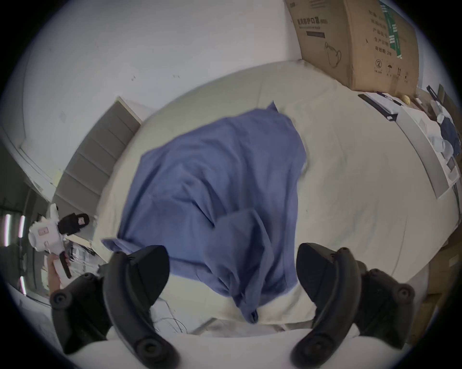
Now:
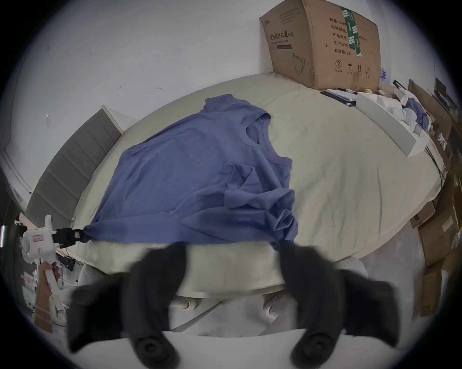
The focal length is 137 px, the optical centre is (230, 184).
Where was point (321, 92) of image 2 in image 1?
[359, 95]
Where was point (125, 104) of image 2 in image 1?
[140, 95]
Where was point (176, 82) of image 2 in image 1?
[194, 71]
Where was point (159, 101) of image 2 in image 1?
[177, 91]
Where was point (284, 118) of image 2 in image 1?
[321, 135]
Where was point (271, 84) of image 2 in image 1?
[302, 78]
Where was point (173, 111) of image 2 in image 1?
[192, 105]
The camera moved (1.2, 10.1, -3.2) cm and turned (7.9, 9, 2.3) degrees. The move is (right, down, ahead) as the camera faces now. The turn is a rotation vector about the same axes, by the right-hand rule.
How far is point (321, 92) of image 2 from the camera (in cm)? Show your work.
Same point in image 1: (359, 95)
Lens distortion: too large to triangulate
Depth by eye ≈ 41.0 cm
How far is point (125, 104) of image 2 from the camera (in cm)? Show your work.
Same point in image 1: (140, 95)
Lens distortion: too large to triangulate
Depth by eye ≈ 84.5 cm
